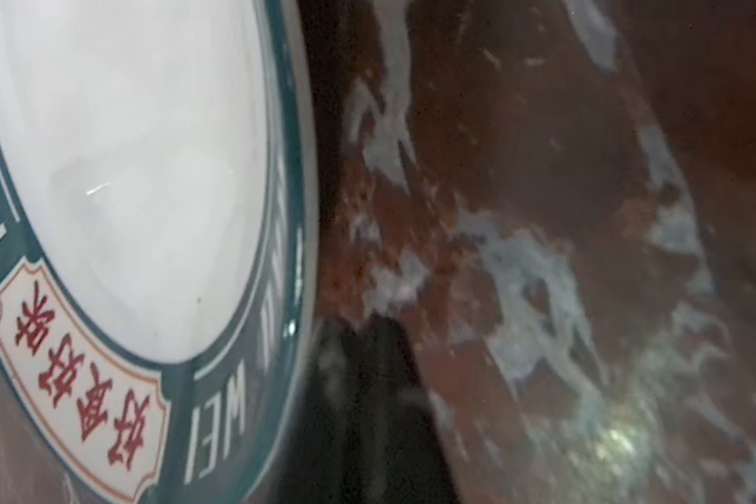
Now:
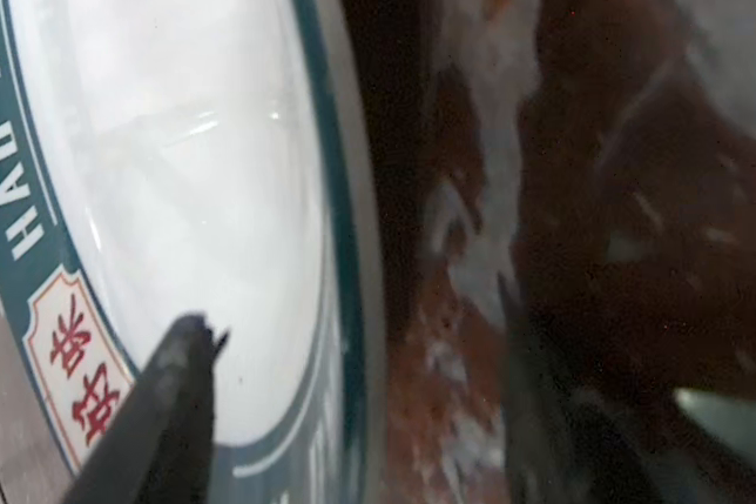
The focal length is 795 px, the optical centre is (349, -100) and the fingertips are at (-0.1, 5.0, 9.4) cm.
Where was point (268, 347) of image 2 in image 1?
[218, 263]
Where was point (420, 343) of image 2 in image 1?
[345, 221]
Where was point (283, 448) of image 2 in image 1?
[239, 330]
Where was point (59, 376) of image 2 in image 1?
[24, 354]
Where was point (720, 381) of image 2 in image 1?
[542, 165]
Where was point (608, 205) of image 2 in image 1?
[466, 63]
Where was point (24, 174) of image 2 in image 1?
out of view
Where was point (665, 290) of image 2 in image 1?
[504, 112]
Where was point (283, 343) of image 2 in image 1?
[232, 253]
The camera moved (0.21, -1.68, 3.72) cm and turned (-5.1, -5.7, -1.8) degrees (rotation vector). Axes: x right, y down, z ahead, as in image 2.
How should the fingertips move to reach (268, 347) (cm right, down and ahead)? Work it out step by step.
Same point in image 1: (218, 263)
Lens distortion: small
With the camera's turn undone = (218, 263) rotated by (5.1, 5.7, 1.8) degrees = (292, 174)
Shift in y = 174 - 347 = -173 px
Pixels from centre = 174 - (-100) = 274 px
Depth = (focal length * move down - pixels from centre * move ahead) / shift = (795 * (-1.68) - 274 * 3.72) / (-173) = (-1335.6 - 1019.28) / (-173) = -2354.88 / (-173) = 13.6 cm
Right of the camera: about -1.4 cm
Down from the camera: about 7.1 cm
From the fingertips = (right, down, depth) - fingertips = (-1.4, 7.1, 13.6) - (-0.1, 5.0, 9.4) = (-1.3, 2.1, 4.2) cm
Between the fingers? no
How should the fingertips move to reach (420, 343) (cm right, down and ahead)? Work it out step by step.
Same point in image 1: (345, 221)
Lens distortion: small
With the camera's turn undone = (345, 221) rotated by (5.1, 5.7, 1.8) degrees = (415, 143)
Shift in y = 143 - 343 = -200 px
Pixels from centre = 143 - (-100) = 243 px
Depth = (focal length * move down - pixels from centre * move ahead) / shift = (795 * (-1.68) - 243 * 3.72) / (-200) = (-1335.6 - 903.96) / (-200) = -2239.56 / (-200) = 11.2 cm
Right of the camera: about 1.0 cm
Down from the camera: about 5.8 cm
From the fingertips = (right, down, depth) - fingertips = (1.0, 5.8, 11.2) - (-0.1, 5.0, 9.4) = (1.1, 0.8, 1.8) cm
Between the fingers? maybe
